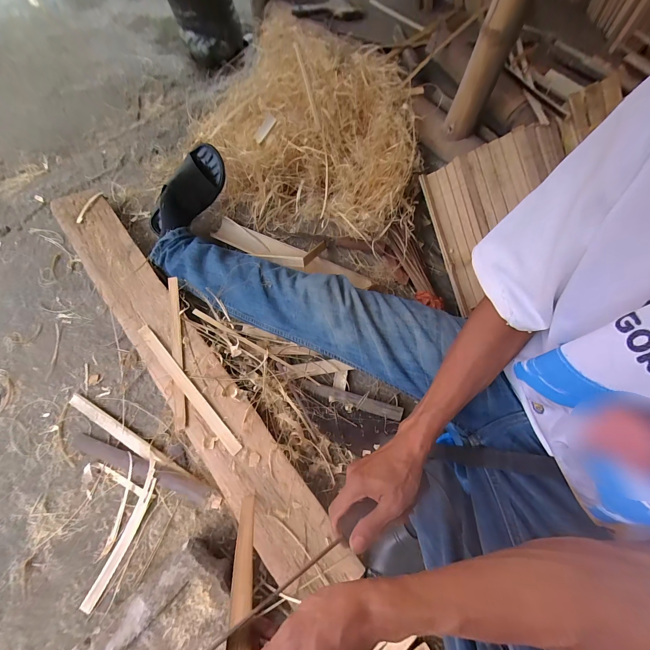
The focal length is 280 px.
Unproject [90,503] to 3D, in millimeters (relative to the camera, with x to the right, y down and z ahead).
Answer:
(-456, 347, 552)

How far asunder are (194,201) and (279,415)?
55.5 cm

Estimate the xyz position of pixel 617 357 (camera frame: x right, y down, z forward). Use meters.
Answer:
(0.214, 0.024, 0.208)

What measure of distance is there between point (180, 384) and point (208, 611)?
0.364 metres

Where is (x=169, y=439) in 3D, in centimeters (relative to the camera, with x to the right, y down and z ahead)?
(-32.3, 23.8, 58.9)

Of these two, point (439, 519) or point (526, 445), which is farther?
point (439, 519)

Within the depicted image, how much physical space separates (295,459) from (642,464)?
47.1 centimetres

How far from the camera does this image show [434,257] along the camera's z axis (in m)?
0.793

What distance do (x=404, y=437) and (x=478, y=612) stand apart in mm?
163

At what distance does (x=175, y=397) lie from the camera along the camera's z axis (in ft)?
1.867

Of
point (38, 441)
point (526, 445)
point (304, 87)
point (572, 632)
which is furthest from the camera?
point (304, 87)

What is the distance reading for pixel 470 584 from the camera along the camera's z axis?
247 millimetres

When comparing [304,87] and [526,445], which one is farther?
[304,87]

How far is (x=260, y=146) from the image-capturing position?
0.708 m

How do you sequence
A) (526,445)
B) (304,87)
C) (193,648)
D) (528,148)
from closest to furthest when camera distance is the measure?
(526,445)
(193,648)
(528,148)
(304,87)

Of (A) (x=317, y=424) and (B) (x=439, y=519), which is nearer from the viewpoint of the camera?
(B) (x=439, y=519)

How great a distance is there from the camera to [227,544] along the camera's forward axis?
20.89 inches

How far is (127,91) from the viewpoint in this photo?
1.017 meters

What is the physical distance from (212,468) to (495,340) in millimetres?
524

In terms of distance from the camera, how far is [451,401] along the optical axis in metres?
0.352

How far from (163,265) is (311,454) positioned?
1.807ft

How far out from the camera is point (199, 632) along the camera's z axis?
41.7 centimetres

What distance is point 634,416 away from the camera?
222 mm
